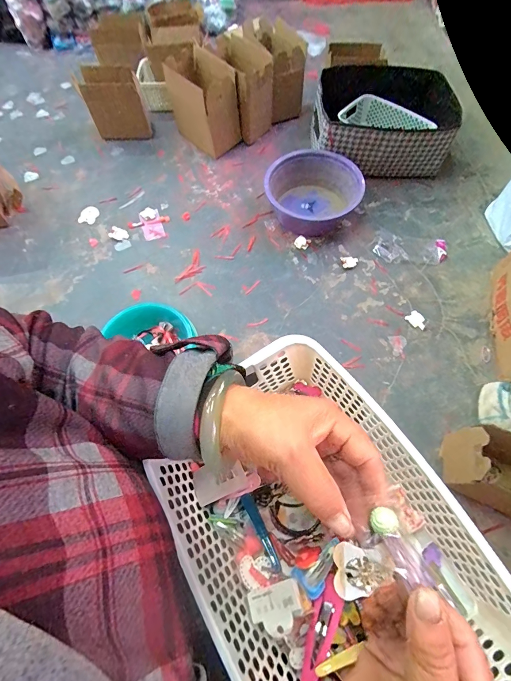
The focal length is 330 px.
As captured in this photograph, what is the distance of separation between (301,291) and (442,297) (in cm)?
39.8

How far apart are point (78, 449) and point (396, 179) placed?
1.257 m

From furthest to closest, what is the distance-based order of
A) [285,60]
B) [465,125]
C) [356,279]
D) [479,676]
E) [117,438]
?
[465,125] → [285,60] → [356,279] → [117,438] → [479,676]

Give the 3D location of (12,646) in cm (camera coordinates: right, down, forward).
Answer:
(-8.9, 11.2, 12.0)

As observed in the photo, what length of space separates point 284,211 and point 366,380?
564 millimetres

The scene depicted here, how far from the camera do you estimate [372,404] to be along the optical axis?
290 mm

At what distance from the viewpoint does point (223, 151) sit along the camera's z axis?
1153 mm

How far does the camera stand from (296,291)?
3.093 feet

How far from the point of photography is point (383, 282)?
3.128 ft

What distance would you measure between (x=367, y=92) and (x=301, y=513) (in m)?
1.329

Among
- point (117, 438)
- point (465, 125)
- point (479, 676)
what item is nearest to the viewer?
point (479, 676)

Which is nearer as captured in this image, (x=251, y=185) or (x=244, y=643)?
(x=244, y=643)

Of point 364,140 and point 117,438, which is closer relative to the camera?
point 117,438

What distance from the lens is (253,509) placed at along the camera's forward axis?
13.56 inches

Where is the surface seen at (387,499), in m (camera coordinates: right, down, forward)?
(0.126, 0.152, 0.314)

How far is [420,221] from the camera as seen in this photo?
1050 millimetres

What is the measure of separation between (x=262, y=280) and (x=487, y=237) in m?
0.710

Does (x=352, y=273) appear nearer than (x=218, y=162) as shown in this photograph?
Yes

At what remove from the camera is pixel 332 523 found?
19.0 cm

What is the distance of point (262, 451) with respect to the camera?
19.8 cm

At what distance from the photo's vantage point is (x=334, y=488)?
0.194 metres

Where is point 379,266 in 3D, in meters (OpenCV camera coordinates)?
(0.367, -0.219, 0.974)

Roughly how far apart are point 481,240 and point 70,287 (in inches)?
49.35
